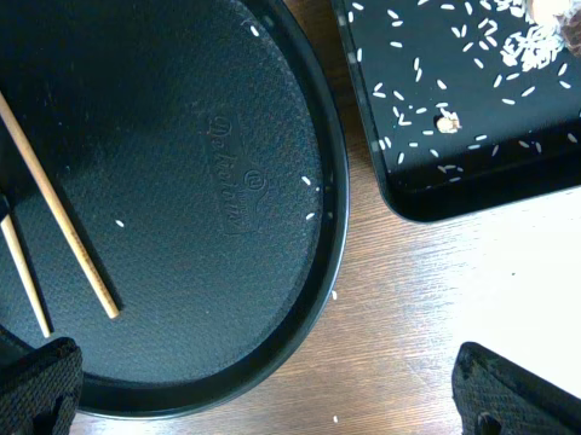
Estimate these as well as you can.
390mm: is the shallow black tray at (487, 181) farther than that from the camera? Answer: nope
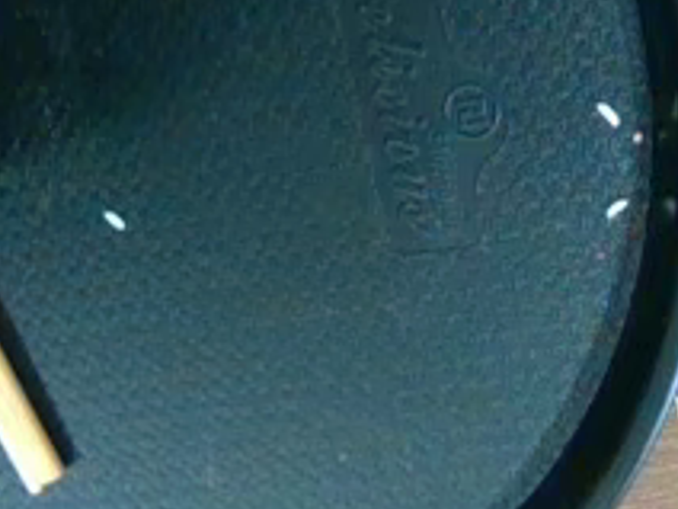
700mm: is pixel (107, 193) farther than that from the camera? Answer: nope
